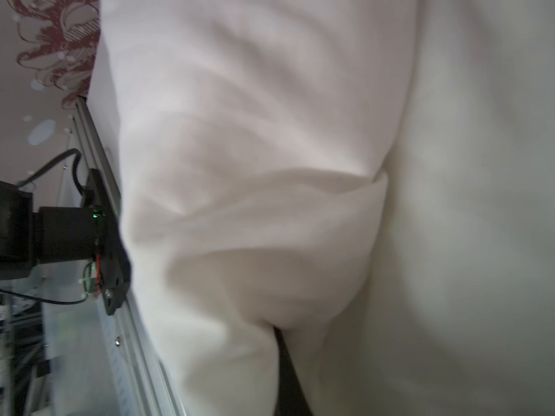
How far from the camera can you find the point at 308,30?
5.2 cm

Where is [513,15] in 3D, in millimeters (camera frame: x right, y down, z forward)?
(63, -48, 68)

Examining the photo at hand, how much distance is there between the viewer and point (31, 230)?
0.707ft

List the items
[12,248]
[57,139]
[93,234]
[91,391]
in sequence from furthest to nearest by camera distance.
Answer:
[57,139]
[91,391]
[93,234]
[12,248]

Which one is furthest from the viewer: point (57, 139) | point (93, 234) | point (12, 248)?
point (57, 139)

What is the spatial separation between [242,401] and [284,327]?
0.025 metres

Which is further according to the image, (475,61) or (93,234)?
(93,234)

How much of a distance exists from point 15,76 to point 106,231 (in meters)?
0.357

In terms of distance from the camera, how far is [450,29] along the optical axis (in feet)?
0.228

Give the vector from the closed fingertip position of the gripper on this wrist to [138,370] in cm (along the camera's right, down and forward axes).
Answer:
(-12.8, 9.8, 12.3)

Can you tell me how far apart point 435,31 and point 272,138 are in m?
0.058

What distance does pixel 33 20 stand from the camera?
0.326 m

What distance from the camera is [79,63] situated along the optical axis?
39.1cm

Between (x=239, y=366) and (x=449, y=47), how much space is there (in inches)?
4.11

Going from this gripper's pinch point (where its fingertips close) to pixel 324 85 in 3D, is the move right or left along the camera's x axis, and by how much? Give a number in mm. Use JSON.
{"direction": "right", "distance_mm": 18}

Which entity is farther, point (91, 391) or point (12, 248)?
point (91, 391)

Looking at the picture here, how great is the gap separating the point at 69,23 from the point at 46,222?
33.3 cm

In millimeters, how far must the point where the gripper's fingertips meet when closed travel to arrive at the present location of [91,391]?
361

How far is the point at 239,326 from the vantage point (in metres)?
0.070

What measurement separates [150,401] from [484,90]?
293 millimetres

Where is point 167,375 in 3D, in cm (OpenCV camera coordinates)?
(-9.4, 13.2, 19.1)

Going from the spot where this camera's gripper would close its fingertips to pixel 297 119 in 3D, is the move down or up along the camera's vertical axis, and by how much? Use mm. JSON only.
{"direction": "up", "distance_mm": 69}

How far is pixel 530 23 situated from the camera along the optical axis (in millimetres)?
66

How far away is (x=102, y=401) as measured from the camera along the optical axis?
0.271 metres

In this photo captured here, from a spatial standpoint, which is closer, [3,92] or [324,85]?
[324,85]

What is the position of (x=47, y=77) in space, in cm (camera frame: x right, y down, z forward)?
(-41.3, -21.8, 38.1)

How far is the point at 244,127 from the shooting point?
5.3cm
